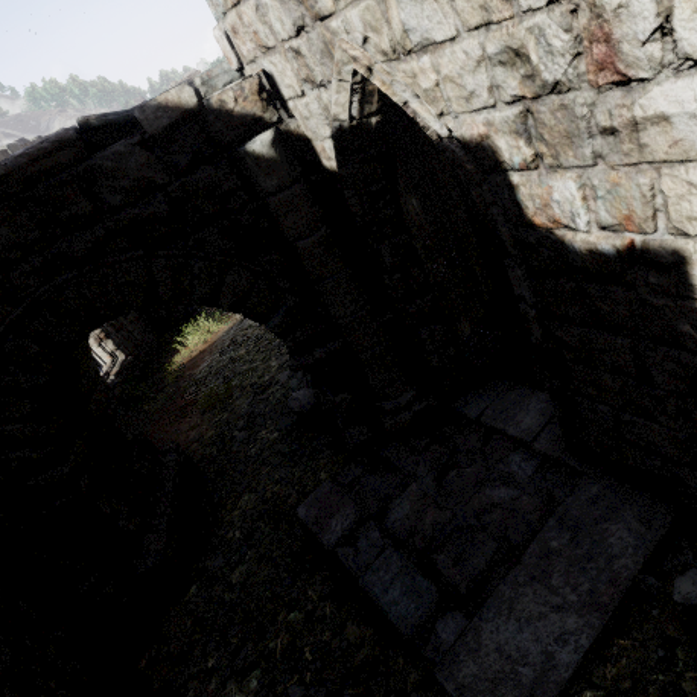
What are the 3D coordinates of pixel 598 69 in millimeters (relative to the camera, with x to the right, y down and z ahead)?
(1215, -1354, 2210)

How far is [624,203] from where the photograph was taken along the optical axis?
2549 mm

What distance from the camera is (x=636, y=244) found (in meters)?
2.65

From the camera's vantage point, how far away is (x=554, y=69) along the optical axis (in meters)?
2.39

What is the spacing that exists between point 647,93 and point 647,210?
24.3 inches

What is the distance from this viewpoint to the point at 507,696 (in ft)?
11.7

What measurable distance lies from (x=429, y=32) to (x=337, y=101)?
4.08 feet

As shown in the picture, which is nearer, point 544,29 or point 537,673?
point 544,29

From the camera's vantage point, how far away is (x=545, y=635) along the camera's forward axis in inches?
147

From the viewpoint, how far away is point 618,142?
7.74 ft

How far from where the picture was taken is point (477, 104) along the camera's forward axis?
2924mm

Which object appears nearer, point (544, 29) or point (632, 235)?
point (544, 29)

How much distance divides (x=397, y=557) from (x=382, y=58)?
438cm

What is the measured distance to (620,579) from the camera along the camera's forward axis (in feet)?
12.3

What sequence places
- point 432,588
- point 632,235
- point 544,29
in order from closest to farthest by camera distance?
point 544,29, point 632,235, point 432,588

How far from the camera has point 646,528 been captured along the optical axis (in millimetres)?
3922

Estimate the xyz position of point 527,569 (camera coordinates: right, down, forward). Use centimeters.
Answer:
(158, 194, 418)

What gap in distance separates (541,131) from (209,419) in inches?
355

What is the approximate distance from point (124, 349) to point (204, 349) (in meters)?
2.25

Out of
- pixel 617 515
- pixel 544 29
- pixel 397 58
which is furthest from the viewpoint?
pixel 617 515

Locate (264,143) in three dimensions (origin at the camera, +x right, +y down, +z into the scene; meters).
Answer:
(-0.76, -1.90, 4.57)

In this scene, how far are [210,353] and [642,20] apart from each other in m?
12.8

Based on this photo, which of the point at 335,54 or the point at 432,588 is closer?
the point at 335,54
